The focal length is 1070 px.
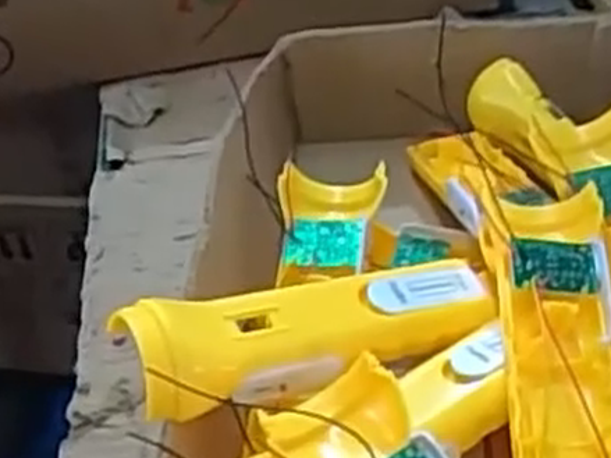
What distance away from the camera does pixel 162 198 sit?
0.620 m

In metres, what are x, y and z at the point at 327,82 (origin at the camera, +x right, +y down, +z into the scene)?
(0.013, -0.083, 0.612)

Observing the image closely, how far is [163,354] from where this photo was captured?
400mm

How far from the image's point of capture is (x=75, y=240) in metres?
1.157

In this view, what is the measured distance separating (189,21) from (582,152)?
284 millimetres

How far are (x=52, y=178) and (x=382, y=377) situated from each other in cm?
77.0

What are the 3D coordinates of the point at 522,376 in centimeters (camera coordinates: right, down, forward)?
(8.5, 5.8, 41.7)

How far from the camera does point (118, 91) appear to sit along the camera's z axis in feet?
2.288

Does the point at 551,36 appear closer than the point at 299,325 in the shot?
No

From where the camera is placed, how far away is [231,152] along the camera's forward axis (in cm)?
53.8

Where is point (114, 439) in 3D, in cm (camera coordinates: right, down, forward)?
(-8.6, 9.4, 48.5)

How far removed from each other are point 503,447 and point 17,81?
0.429m

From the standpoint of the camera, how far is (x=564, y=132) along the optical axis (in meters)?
0.550

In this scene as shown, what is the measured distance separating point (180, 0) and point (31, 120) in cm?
42.5

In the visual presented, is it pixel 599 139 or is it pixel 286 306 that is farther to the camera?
pixel 599 139

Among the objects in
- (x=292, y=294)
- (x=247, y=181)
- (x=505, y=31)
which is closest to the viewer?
(x=292, y=294)

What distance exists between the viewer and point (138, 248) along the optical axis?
59.0 cm

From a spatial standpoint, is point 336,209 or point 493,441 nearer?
point 493,441

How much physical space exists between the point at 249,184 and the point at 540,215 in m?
0.145

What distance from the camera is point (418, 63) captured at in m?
0.600

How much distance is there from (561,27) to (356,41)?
11.5 centimetres

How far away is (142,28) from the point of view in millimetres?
700

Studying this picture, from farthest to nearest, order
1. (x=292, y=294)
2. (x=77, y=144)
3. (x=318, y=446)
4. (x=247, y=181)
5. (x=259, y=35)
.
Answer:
(x=77, y=144), (x=259, y=35), (x=247, y=181), (x=292, y=294), (x=318, y=446)
